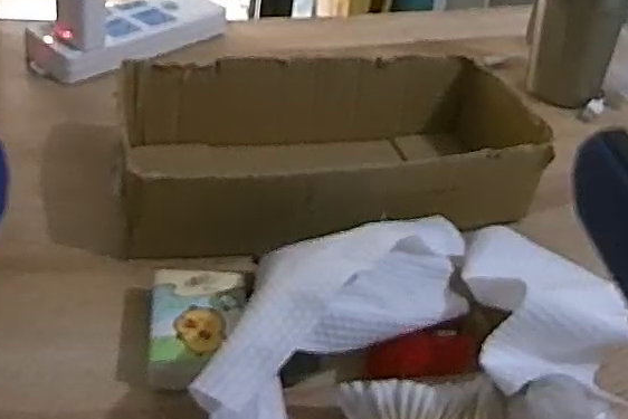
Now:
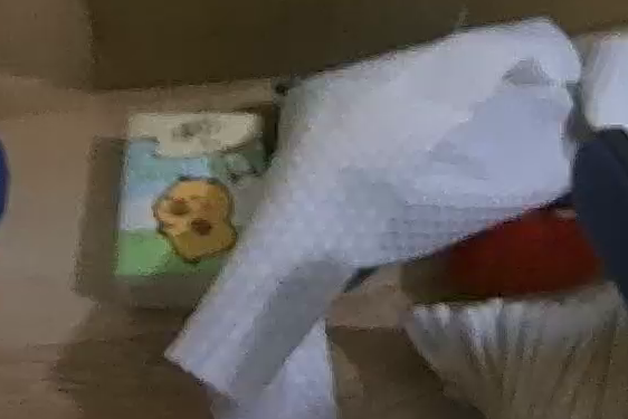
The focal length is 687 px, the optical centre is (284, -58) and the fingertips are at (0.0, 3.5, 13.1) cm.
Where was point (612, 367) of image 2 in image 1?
out of view
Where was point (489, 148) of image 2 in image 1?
[389, 290]
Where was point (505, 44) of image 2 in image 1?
[404, 228]
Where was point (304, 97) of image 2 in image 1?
[271, 259]
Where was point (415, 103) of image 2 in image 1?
[338, 260]
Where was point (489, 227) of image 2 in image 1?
[390, 337]
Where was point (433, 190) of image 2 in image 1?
[348, 308]
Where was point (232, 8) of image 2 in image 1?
[226, 206]
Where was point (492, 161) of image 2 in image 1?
[390, 298]
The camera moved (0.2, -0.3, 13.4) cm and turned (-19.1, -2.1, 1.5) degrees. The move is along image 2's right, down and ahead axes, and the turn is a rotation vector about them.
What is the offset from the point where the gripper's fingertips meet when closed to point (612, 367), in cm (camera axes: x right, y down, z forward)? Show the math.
In image 1: out of view, so can't triangulate
Depth ≈ 14.9 cm
Right of the camera ≈ 9.2 cm
Down from the camera ≈ 11.9 cm
From the fingertips = (right, down, depth) − fingertips = (9.2, 11.9, 14.9) − (0.0, 3.5, 13.1) = (9.2, 8.4, 1.8) cm
Would closing now pinch that exact spot? no
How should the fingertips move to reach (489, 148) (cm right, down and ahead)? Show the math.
In image 1: (389, 290)
Lens distortion: too large to triangulate
Depth ≈ 18.8 cm
Right of the camera ≈ 6.0 cm
Down from the camera ≈ 6.0 cm
From the fingertips = (right, down, depth) − fingertips = (6.0, 6.0, 18.8) − (0.0, 3.5, 13.1) = (6.0, 2.5, 5.7) cm
Would closing now pinch that exact spot? no
